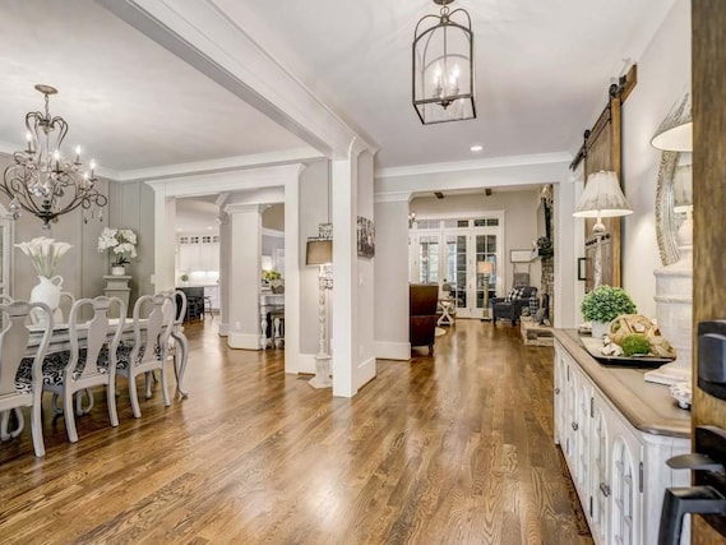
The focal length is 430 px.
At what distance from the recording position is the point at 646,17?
2.44 meters

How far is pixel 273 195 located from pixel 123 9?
5062 millimetres

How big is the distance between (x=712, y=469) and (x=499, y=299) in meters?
9.78

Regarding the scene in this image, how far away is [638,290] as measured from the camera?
2.62m

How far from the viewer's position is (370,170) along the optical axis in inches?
194

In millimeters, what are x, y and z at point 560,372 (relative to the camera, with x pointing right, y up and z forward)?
(1210, -608, 2657)

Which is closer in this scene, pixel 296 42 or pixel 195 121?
pixel 296 42

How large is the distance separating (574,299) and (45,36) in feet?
18.2

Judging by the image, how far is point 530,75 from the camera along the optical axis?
3.21 metres

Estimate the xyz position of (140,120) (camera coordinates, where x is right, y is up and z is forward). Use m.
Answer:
(-2.07, 1.41, 3.99)

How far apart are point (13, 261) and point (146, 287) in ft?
5.06

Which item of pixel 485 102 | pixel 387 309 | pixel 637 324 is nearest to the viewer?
pixel 637 324

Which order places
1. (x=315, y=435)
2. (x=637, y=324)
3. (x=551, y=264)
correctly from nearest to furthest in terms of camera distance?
(x=637, y=324) → (x=315, y=435) → (x=551, y=264)

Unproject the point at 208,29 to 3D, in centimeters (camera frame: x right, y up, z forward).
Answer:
(-80, 126, 222)

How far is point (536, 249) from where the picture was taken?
895cm

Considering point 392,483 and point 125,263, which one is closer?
point 392,483

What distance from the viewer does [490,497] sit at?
227cm

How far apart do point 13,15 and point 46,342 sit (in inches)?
76.9

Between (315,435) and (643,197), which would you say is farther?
(315,435)

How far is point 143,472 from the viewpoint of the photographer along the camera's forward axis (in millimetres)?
2530

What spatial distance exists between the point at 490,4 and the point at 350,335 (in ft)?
9.34

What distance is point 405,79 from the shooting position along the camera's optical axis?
3199 mm

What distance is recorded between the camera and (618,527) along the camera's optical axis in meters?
1.44
